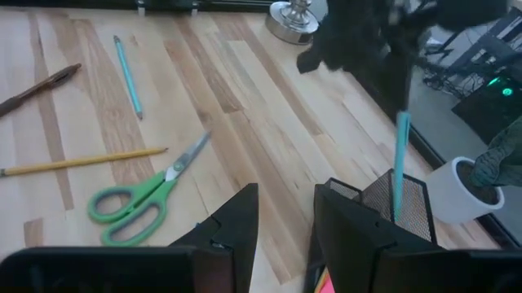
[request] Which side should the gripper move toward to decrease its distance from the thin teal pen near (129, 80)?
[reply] left
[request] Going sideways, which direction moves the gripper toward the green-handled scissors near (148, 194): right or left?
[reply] left
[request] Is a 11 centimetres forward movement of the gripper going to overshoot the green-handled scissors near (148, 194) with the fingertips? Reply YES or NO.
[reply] NO.
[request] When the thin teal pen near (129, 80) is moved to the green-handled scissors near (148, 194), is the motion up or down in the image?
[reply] down
